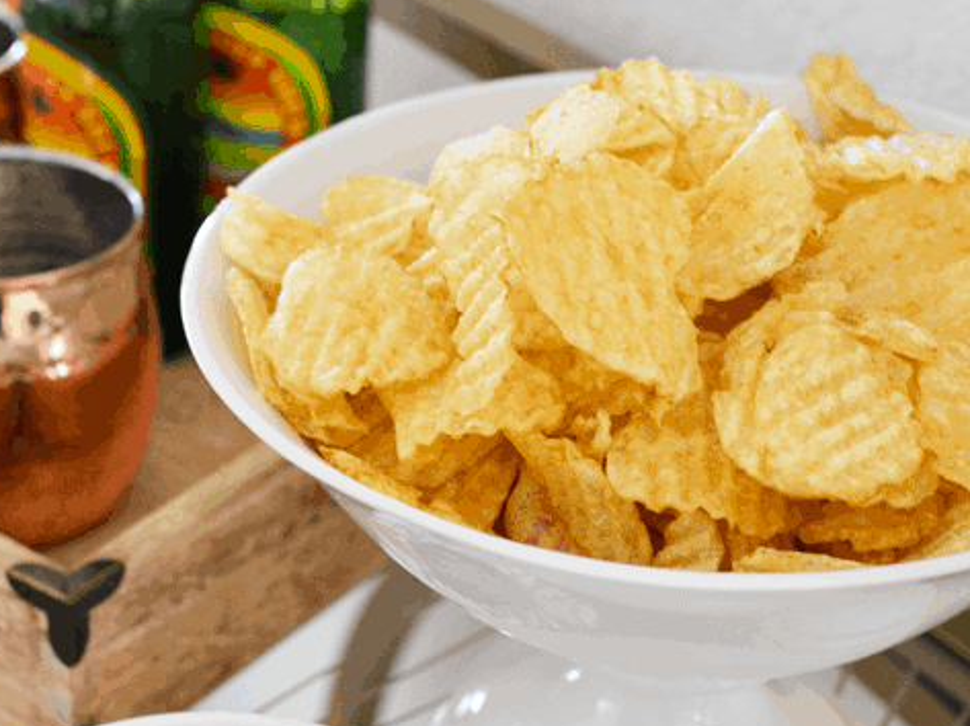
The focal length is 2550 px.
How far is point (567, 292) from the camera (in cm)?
48.6
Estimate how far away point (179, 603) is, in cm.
58.4
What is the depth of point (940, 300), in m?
0.521
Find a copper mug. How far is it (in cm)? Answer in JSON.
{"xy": [3, 335], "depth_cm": 58.0}
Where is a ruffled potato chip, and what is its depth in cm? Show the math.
Location: (610, 267)
Edge pixels: (554, 167), (681, 396)
Apparent span = sqrt((681 - 554)^2 + (396 - 167)^2) = 262 px
Physical span: about 5.1 cm
Distance = focal length * physical span / apparent span = 2550 * 5.1 / 262 = 49.6 cm
